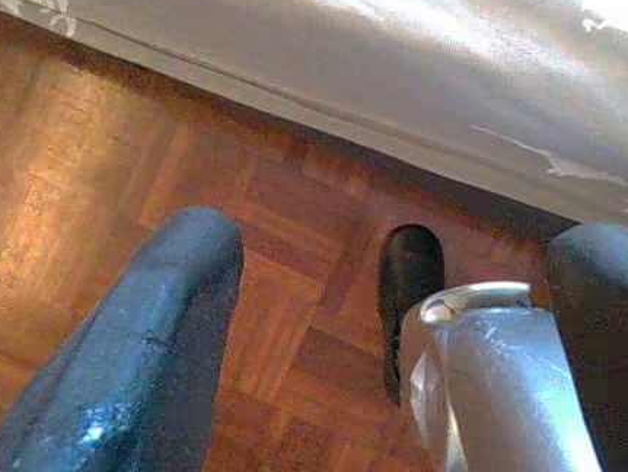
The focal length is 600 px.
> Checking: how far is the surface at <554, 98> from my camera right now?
24.7 cm.
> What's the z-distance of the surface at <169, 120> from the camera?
The camera is 68.5 cm from the surface at <169, 120>.
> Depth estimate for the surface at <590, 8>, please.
The depth is 21.5 cm.
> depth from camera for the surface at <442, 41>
Estimated at 24.3 cm.
